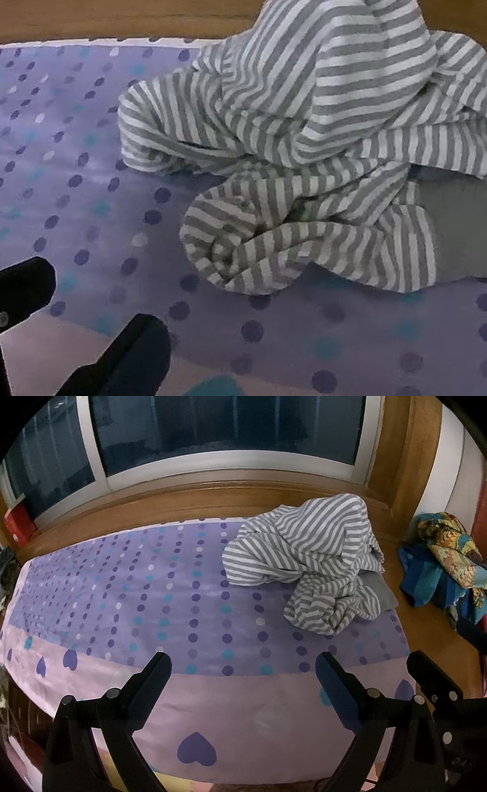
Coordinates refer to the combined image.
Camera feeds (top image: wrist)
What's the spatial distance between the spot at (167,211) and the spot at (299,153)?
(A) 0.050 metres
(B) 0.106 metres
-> B
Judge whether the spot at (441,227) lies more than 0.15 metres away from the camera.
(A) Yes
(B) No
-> A
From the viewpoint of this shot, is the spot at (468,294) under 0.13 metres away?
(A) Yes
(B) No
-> B
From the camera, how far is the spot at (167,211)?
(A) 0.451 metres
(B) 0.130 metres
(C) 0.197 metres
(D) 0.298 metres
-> D
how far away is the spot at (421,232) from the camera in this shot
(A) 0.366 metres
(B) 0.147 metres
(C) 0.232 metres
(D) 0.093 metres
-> C
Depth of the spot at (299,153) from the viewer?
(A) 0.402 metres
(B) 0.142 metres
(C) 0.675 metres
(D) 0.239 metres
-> D
